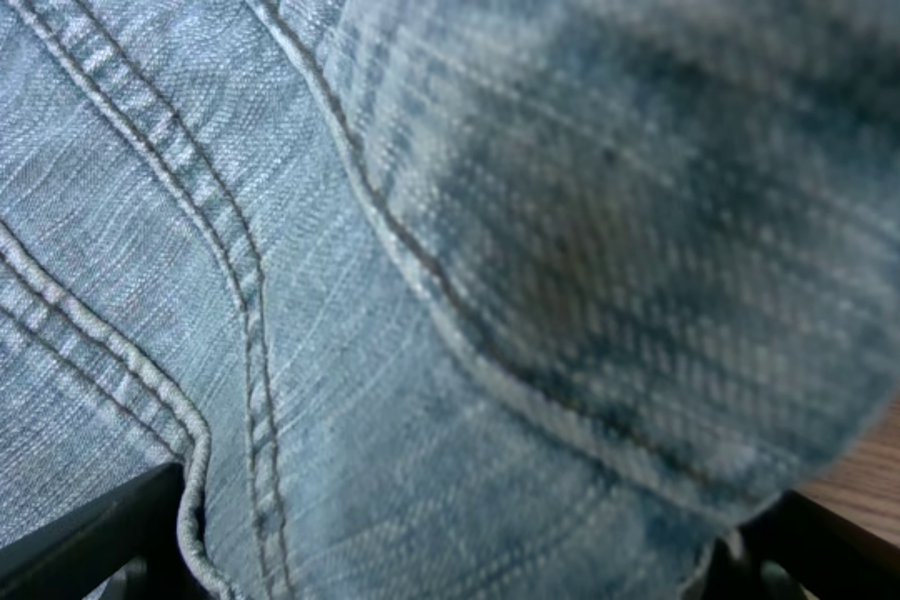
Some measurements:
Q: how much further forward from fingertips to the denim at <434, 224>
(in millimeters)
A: Still 67 millimeters.
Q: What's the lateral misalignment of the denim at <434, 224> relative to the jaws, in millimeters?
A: That's 6 millimeters left.
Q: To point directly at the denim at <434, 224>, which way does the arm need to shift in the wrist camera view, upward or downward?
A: Up, as the camera sees it.
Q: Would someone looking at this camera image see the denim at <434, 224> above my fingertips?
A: Yes.
